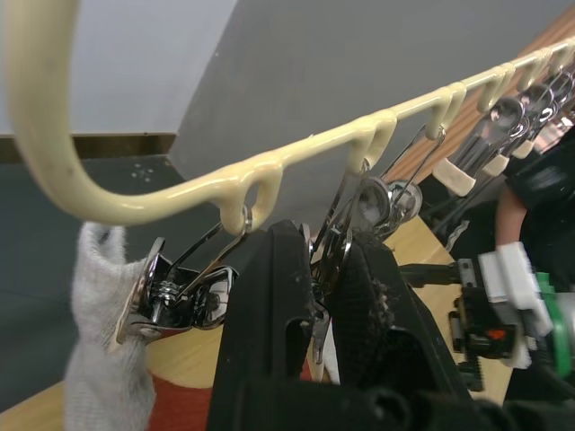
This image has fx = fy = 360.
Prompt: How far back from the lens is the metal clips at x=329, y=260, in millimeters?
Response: About 86 millimeters.

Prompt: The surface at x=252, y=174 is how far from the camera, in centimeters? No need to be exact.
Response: About 8 centimeters.

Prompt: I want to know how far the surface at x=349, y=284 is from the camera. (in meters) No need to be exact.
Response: About 0.08 meters.

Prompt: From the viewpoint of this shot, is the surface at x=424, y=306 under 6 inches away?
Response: Yes.

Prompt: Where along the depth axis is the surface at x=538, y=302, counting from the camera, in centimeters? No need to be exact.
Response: About 23 centimeters.

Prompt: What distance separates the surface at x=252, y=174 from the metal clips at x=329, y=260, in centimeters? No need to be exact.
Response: About 3 centimeters.

